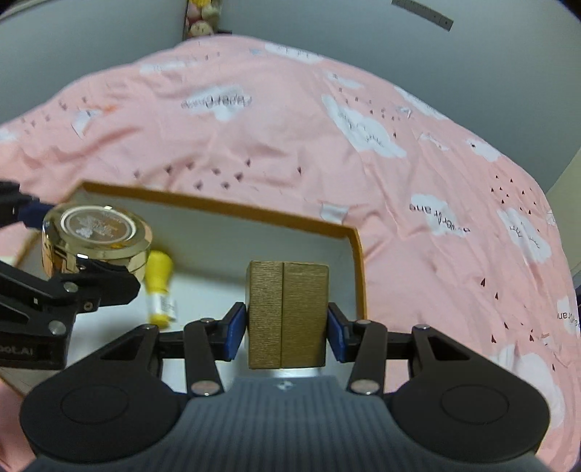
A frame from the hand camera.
I need to know which is nearer the camera, the gold textured rectangular box near (287, 314) or the yellow tube near (160, 287).
Answer: the gold textured rectangular box
Please identify which of the point at (317, 31) and the point at (174, 224) is nearest the camera.
Answer: the point at (174, 224)
What distance separates the point at (64, 165) from the camera (centimetres)? No need to be exact.
Answer: 32 centimeters
Quick one: depth of the point at (364, 187) (centimetres)? No need to be exact.
Answer: 46 centimeters
please estimate depth for the point at (230, 45)
Answer in centimetres. No need to be exact.
Answer: 83 centimeters
please estimate depth for the point at (346, 253)
Answer in centimetres. No need to be exact.
Answer: 26 centimeters
